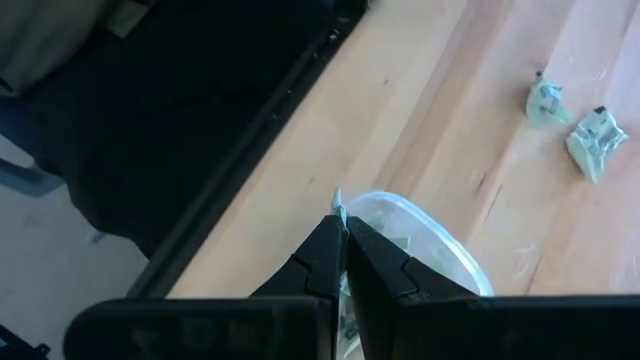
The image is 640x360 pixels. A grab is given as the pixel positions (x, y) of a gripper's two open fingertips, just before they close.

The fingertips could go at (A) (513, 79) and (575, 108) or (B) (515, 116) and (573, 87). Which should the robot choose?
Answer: A

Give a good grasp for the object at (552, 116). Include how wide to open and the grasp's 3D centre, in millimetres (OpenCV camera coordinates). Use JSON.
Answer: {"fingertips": [[510, 92], [573, 110]], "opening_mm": 47, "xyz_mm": [162, -56, 235]}

